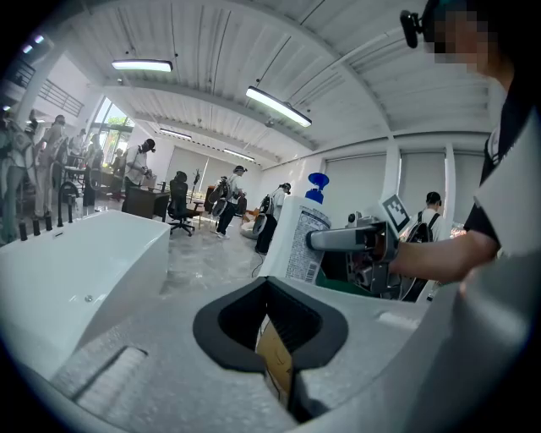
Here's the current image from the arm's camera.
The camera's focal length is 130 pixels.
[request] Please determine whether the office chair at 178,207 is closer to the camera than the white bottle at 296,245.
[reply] No.
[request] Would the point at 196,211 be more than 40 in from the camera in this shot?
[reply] Yes.
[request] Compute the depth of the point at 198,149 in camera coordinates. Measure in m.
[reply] The camera is 4.905 m from the point at 198,149.
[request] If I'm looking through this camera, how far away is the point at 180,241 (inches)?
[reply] It's 77.5 in away.
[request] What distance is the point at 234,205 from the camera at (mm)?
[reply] Looks like 2864 mm.
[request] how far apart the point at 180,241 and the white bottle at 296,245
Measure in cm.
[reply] ~244.1 cm
